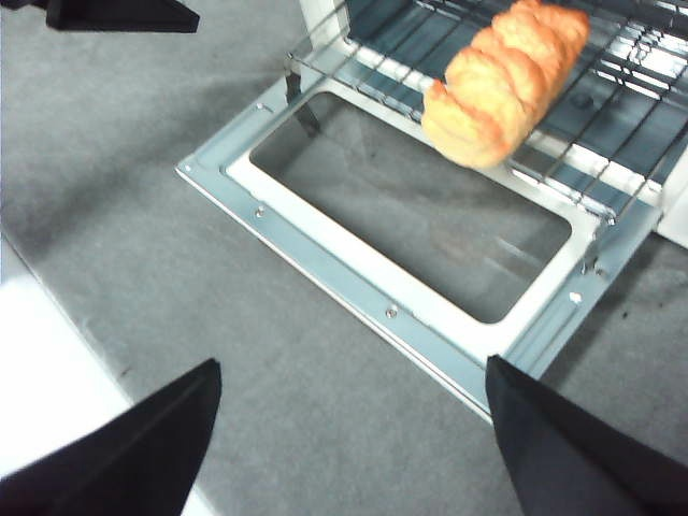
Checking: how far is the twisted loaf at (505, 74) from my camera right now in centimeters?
25.2

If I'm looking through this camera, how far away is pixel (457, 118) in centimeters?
24.8

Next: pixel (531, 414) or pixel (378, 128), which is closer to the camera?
pixel (531, 414)

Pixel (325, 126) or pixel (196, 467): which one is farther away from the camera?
pixel (325, 126)

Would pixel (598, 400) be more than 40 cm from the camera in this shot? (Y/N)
N

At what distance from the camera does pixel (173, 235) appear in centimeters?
38.6

